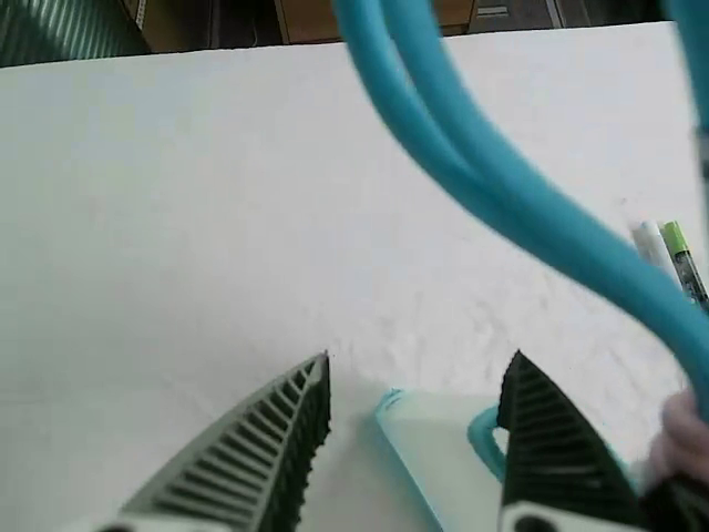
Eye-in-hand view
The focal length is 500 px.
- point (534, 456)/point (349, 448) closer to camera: point (534, 456)
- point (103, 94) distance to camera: 45.9 cm
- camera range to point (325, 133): 43.5 cm
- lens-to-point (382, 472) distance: 32.8 cm
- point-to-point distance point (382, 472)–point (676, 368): 21.3 cm
